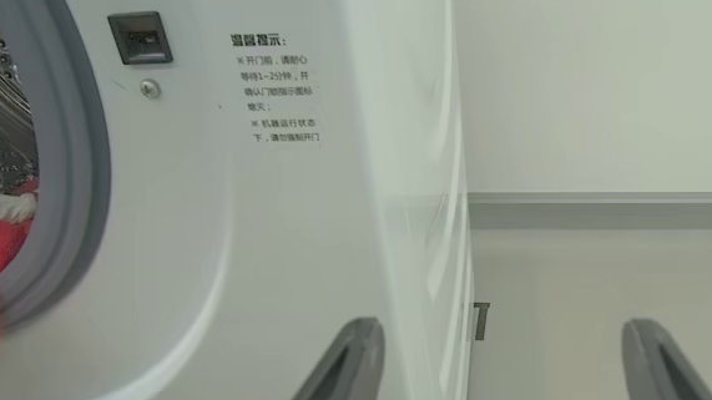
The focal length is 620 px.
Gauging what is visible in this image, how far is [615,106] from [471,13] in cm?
23.1

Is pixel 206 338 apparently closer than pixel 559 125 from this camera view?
Yes

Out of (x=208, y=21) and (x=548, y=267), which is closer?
(x=208, y=21)

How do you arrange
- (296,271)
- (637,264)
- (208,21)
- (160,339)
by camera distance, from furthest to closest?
(637,264), (160,339), (296,271), (208,21)

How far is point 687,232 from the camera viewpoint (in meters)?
0.870

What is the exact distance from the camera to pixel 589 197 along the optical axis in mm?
888

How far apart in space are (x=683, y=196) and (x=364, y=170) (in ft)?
2.476

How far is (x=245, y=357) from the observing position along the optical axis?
333 millimetres

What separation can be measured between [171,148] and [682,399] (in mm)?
258

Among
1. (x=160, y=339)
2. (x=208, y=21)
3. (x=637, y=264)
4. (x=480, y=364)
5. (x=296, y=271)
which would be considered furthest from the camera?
(x=637, y=264)

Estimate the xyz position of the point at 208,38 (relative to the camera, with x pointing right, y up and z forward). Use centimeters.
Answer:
(-5.4, 6.0, 25.6)

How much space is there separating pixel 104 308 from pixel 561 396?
0.467 m

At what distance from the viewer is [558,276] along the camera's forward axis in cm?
81.8

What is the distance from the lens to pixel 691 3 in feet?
2.417

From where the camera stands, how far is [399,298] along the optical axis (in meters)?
0.306

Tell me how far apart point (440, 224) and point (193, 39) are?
0.820 ft

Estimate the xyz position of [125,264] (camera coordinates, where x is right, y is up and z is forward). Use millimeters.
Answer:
(-116, -35, 339)

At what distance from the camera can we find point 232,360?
33.5 cm

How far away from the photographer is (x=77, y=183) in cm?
31.6

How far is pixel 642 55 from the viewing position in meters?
0.778

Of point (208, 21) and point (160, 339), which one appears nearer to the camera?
point (208, 21)

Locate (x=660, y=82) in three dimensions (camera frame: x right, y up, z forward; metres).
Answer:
(0.405, 0.161, 0.789)

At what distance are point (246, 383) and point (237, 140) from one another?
0.467 feet
